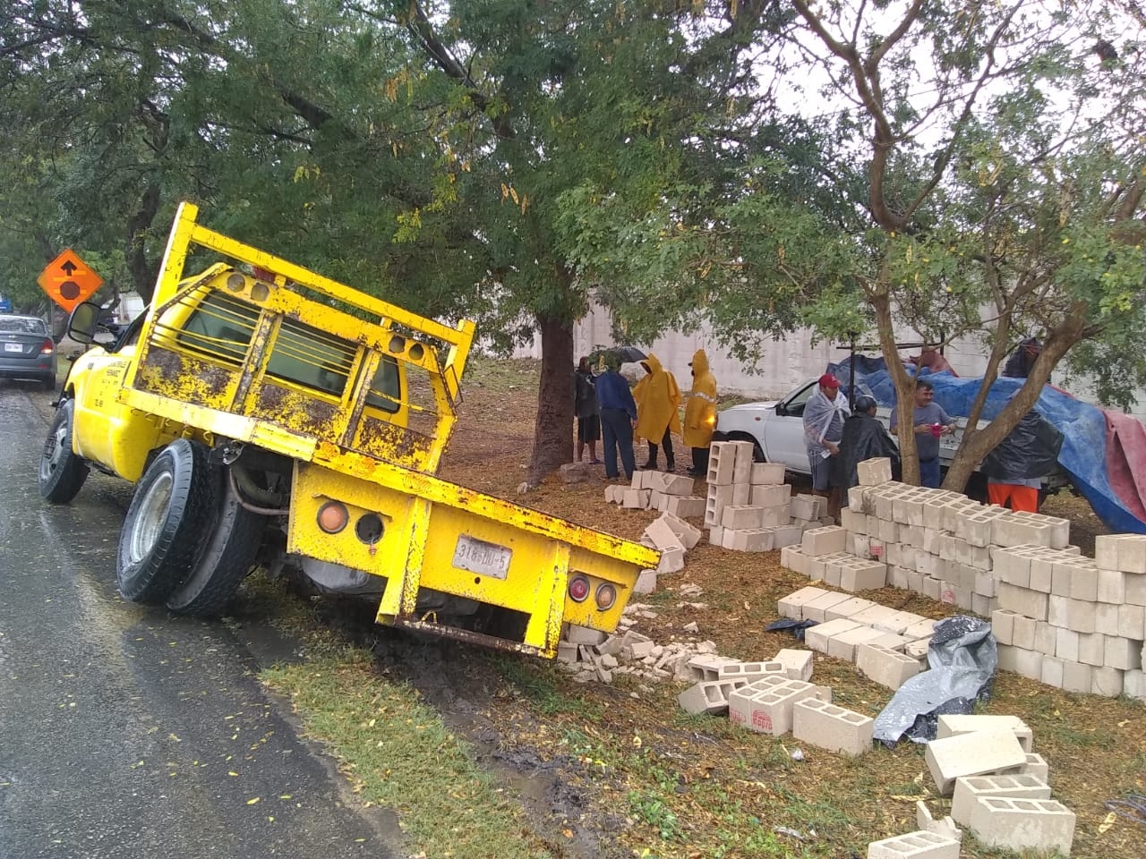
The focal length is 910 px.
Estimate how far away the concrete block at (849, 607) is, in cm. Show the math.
Endpoints: (824, 620), (870, 601)
True size ≈ 37.9 cm
Size in the image = sqrt((870 - 824)^2 + (620 - 601)^2) = 50 px
Distance from the camera = focal length * true size / size in the image = 910 * 37.9 / 50 = 689.8 cm
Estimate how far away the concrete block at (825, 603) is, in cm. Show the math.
Endpoints: (804, 619), (843, 593)
True size ≈ 36.1 cm
Size in the image = sqrt((843 - 804)^2 + (619 - 593)^2) = 47 px
Distance from the camera = focal length * true size / size in the image = 910 * 36.1 / 47 = 699.0 cm
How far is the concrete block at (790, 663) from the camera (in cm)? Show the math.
Endpoints: (772, 659), (813, 659)
True size ≈ 25.3 cm
Size in the image = 813 - 772 = 41 px
Distance from the camera = focal length * true size / size in the image = 910 * 25.3 / 41 = 561.5 cm
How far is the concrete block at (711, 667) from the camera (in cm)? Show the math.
Endpoints: (685, 664), (738, 662)
True size ≈ 33.5 cm
Size in the image = sqrt((738 - 685)^2 + (664 - 662)^2) = 53 px
Distance from the camera = focal length * true size / size in the image = 910 * 33.5 / 53 = 575.2 cm
